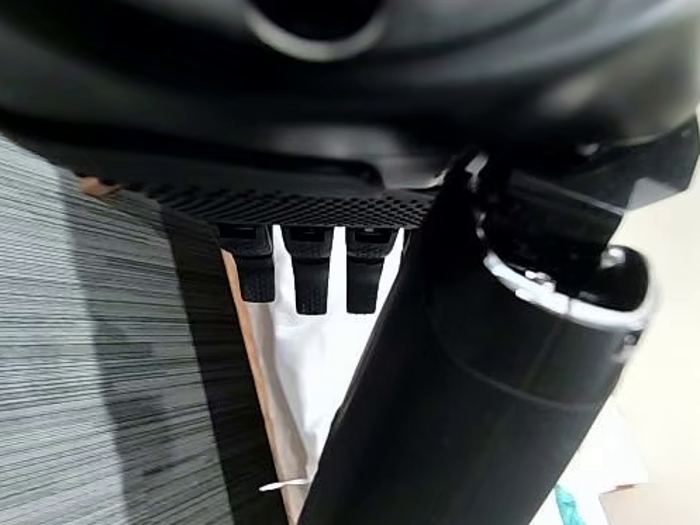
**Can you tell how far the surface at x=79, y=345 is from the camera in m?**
The depth at the surface at x=79, y=345 is 0.76m.

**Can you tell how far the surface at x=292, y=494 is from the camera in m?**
The depth at the surface at x=292, y=494 is 0.65m.

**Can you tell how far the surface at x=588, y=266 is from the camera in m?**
The depth at the surface at x=588, y=266 is 0.06m.

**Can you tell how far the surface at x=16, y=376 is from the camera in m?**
The depth at the surface at x=16, y=376 is 0.66m.

